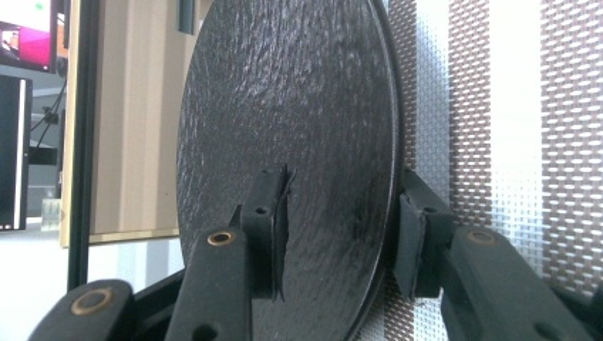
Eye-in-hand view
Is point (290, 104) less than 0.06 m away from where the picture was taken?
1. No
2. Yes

1

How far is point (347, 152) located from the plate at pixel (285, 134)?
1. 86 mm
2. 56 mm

2

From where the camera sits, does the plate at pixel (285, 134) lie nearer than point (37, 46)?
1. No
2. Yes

2

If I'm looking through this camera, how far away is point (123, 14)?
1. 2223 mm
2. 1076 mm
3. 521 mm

2

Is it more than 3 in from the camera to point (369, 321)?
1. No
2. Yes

2

